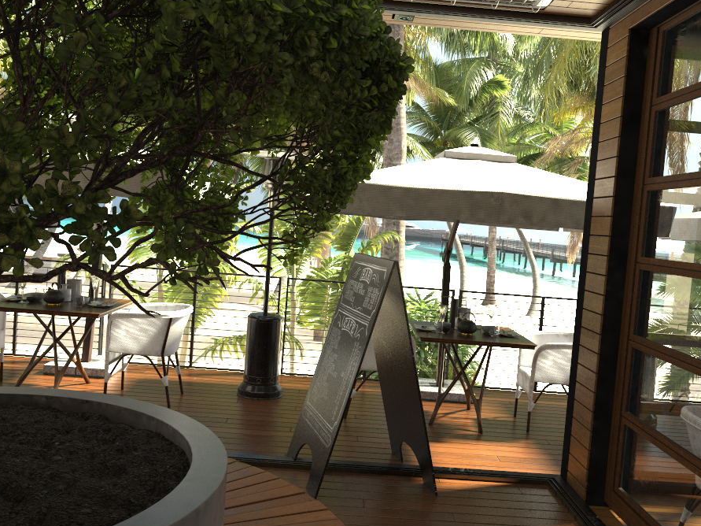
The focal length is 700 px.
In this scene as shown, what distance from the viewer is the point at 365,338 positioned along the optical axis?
4.03 m

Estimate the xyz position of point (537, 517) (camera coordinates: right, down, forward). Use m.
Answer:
(1.07, 1.45, 3.98)

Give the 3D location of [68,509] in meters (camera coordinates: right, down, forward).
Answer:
(-0.72, 0.62, 1.78)

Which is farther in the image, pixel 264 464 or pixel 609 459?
pixel 264 464

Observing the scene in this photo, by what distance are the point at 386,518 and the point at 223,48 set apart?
324 centimetres

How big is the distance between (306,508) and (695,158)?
8.25 feet

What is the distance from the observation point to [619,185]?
4.10 meters

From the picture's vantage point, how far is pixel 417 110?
3498cm

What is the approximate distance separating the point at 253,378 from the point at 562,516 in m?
2.97

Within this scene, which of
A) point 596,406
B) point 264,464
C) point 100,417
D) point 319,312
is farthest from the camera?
point 319,312

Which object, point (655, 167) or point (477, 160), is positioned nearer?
point (655, 167)

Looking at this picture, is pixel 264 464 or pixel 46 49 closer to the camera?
pixel 46 49

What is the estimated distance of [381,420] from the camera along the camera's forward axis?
569 centimetres

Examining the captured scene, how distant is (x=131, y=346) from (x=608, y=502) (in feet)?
12.0

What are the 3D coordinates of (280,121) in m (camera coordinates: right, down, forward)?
(-0.23, -0.46, 2.25)

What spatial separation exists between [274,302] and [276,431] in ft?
24.2

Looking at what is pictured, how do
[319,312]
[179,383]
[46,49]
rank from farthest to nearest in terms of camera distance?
[319,312] > [179,383] > [46,49]

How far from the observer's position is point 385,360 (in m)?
4.62

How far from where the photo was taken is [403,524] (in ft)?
12.3

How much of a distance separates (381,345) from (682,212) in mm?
1997

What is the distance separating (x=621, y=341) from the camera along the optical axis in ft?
13.6

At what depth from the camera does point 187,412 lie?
553cm

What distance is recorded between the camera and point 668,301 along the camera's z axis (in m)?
3.64
